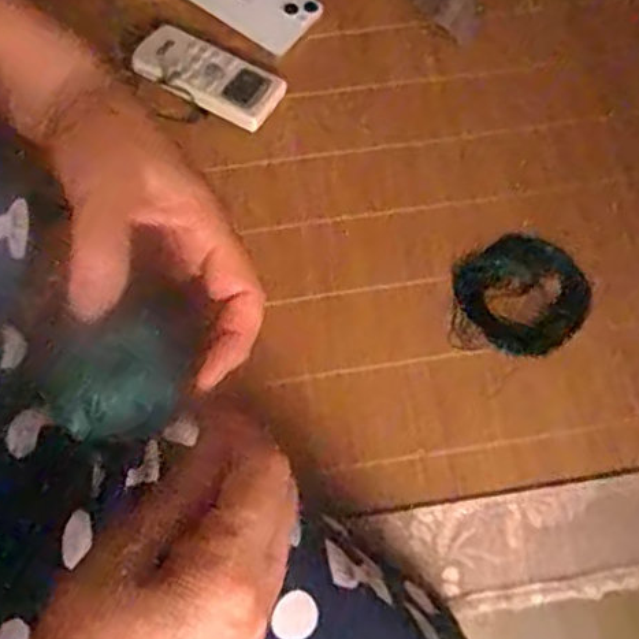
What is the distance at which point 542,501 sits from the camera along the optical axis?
535 mm

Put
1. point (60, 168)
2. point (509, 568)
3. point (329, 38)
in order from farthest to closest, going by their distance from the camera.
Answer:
point (329, 38) > point (509, 568) > point (60, 168)

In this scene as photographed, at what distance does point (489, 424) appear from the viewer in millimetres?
546

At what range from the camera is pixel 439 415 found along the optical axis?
1.800ft

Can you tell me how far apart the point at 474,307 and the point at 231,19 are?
13.01 inches

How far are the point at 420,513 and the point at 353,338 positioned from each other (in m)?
0.125

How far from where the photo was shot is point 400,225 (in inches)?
23.10

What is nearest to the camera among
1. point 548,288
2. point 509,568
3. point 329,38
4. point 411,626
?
point 411,626

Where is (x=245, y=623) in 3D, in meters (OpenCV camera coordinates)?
(-0.025, 0.099, 0.273)

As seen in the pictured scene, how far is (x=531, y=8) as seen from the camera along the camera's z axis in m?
0.625

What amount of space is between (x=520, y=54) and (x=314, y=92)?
0.593 feet

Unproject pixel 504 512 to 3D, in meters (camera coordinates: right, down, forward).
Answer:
(0.120, 0.122, 0.532)

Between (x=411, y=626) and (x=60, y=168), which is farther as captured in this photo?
(x=411, y=626)

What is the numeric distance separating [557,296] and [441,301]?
0.087m

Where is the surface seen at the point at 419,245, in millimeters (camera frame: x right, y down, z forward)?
(76, -58, 582)

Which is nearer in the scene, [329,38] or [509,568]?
[509,568]

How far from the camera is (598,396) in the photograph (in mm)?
557

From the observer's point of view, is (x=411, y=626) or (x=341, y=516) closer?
(x=411, y=626)

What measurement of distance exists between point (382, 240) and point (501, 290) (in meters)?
0.095

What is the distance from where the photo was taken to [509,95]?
24.59 inches

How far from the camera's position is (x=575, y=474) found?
541 mm

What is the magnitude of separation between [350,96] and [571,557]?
38.1 cm

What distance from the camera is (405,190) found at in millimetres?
608
